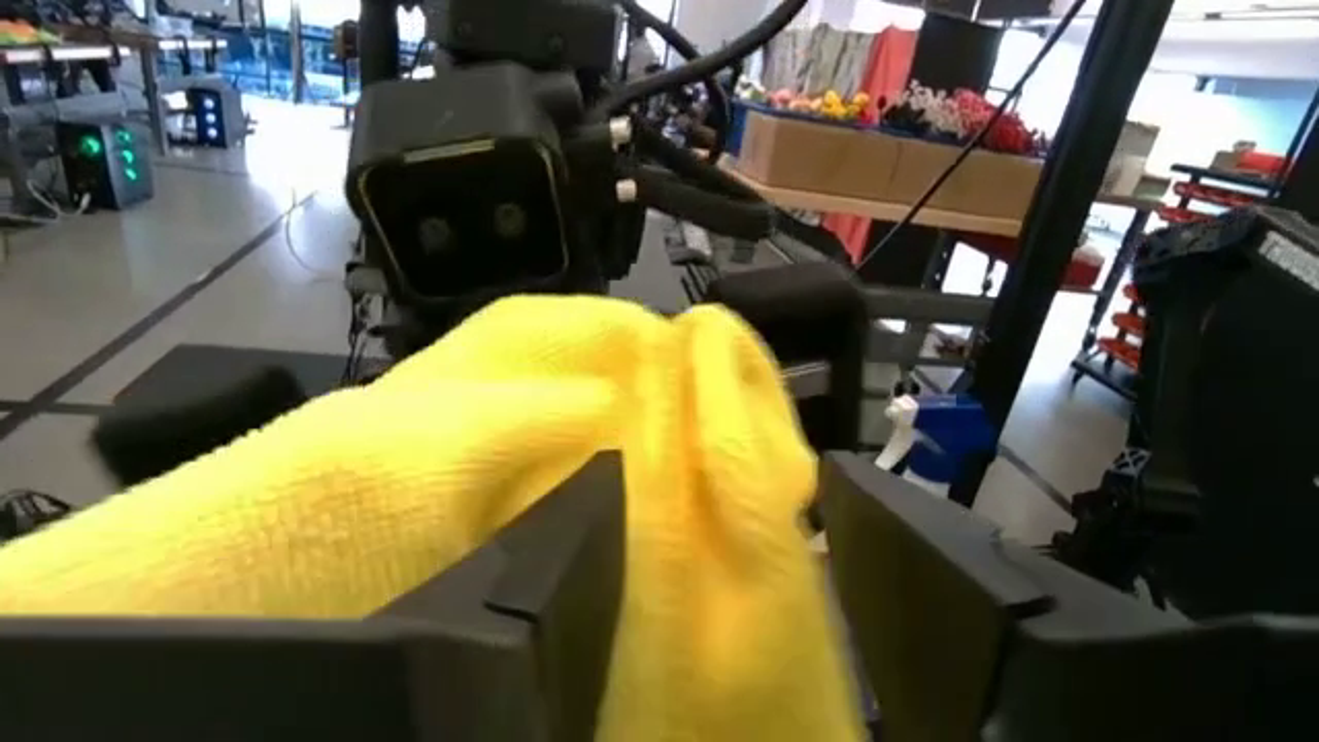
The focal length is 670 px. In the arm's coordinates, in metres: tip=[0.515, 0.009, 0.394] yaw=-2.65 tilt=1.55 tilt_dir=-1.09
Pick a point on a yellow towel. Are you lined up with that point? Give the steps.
Yellow towel: pixel (475, 454)
Where the gripper would land if lowered straight down: (719, 533)
Offset right in the image ≈ -0.041 m
Offset up in the image ≈ -0.002 m
Image right, in the arm's axes = (cos(yaw), sin(yaw)) = (cos(-2.65), sin(-2.65)) = (-0.882, -0.472)
Image up, in the arm's axes = (-sin(yaw), cos(yaw)) = (0.472, -0.882)
Move = offset right * image right + offset up * image up = -0.041 * (-0.882, -0.472) + (-0.002) * (0.472, -0.882) = (0.035, 0.021) m
Target = tip + move = (0.515, 0.009) + (0.035, 0.021) = (0.550, 0.030) m
Length of the move = sqrt(0.035^2 + 0.021^2) = 0.041 m
Lined up (within 0.02 m)? 0.041 >= 0.02, so no
